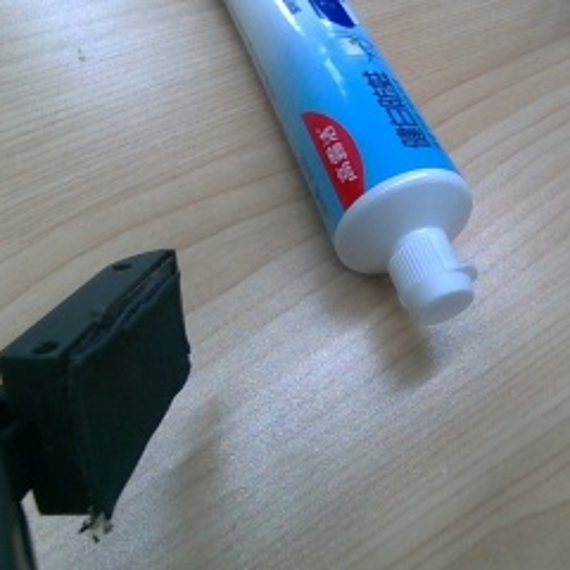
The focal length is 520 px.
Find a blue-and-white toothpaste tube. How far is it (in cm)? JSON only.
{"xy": [388, 186], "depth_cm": 12.1}
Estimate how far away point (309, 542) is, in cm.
11.4
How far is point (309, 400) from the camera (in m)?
0.130
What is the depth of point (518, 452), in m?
0.129
